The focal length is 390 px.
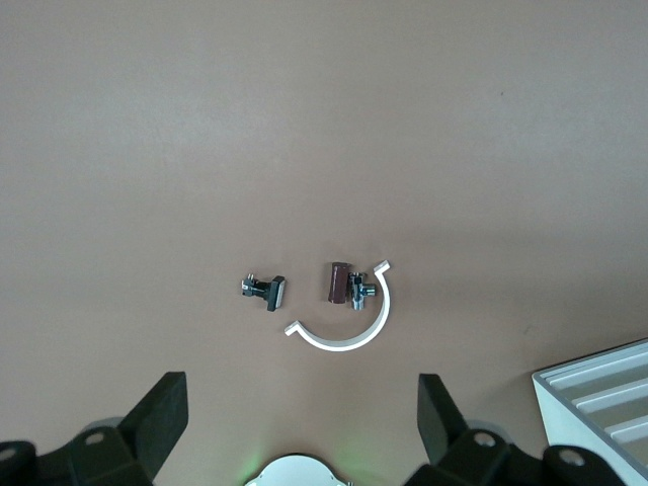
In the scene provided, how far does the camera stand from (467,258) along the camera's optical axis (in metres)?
0.63

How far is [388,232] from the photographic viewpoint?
2.031ft

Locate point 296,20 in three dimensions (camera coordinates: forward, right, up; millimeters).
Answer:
(558, -44, 324)

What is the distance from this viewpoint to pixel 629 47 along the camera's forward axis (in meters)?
0.57

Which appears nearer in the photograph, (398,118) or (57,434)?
(398,118)

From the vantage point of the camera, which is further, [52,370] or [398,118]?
[52,370]

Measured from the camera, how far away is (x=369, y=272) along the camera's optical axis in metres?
0.63

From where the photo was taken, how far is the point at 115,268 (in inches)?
24.57

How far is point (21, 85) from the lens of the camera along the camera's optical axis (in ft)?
1.87

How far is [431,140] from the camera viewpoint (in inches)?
23.34

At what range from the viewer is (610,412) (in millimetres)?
570

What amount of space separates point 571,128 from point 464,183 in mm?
181

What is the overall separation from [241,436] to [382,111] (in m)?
0.59

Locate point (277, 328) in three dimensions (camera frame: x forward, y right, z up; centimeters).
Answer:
(64.7, -8.1, -13.4)

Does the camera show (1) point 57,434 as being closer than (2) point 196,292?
No

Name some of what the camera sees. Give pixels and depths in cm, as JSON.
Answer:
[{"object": "white clip", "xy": [339, 344], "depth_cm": 64.0}]

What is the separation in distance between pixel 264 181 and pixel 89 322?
1.223ft

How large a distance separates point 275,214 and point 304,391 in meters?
0.31
